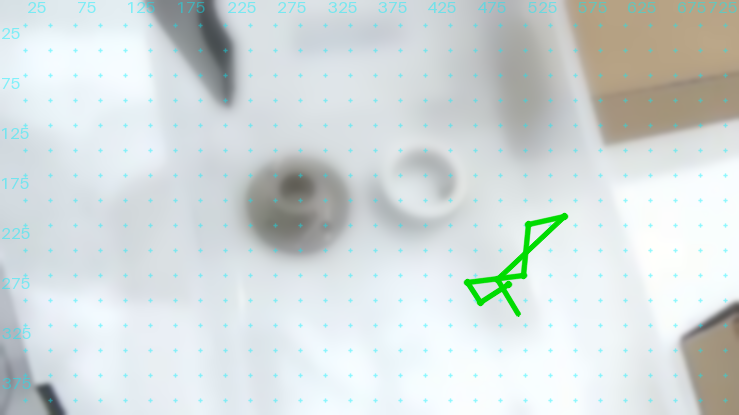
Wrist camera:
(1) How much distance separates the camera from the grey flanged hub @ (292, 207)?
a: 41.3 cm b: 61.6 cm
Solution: a
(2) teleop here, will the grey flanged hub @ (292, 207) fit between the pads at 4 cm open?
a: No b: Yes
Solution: a
